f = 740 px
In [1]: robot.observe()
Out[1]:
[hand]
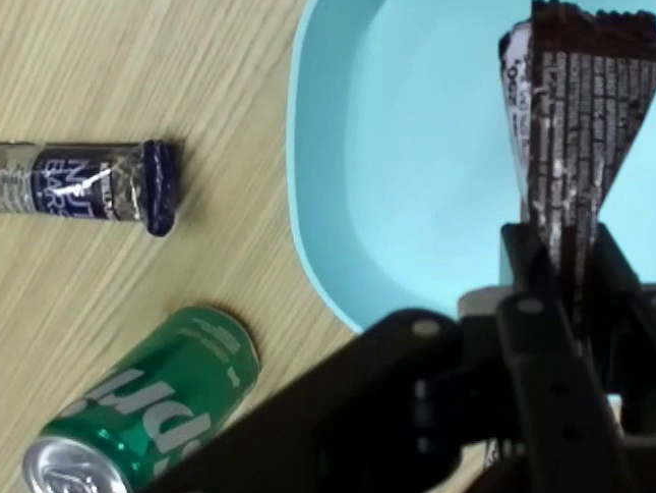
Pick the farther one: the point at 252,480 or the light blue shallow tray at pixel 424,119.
the light blue shallow tray at pixel 424,119
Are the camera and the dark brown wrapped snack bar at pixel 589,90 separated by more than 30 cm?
no
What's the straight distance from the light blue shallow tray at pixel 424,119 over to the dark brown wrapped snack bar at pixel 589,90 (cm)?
around 16.6 cm
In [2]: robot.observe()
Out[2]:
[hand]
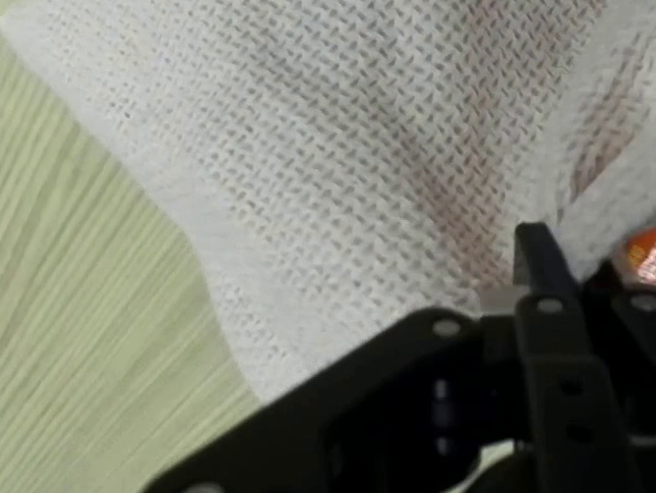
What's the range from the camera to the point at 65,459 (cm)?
around 46.2 cm
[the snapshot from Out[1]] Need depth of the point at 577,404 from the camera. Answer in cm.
around 9.0 cm
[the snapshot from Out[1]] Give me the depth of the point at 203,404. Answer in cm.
around 34.9 cm
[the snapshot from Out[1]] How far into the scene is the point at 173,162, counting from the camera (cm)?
around 35.6 cm
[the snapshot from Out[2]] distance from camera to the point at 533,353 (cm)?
around 10.6 cm
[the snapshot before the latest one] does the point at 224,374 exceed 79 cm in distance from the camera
no
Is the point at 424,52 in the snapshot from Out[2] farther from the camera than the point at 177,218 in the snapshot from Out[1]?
no
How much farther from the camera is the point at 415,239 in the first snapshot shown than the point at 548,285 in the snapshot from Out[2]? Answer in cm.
20.2 cm
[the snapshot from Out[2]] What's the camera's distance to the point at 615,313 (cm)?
around 12.2 cm
